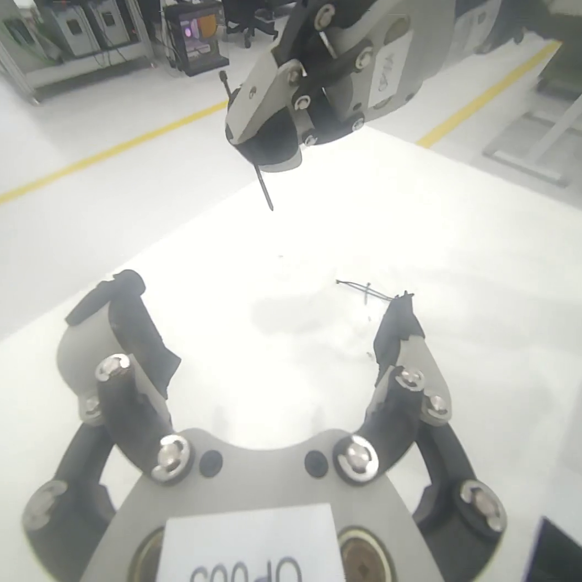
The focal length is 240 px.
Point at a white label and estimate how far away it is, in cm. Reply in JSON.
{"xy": [250, 543], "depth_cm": 4.7}
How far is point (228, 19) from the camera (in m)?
2.723
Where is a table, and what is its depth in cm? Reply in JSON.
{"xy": [481, 248], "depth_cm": 42.4}
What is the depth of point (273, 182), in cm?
52.9
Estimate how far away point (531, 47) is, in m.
2.650
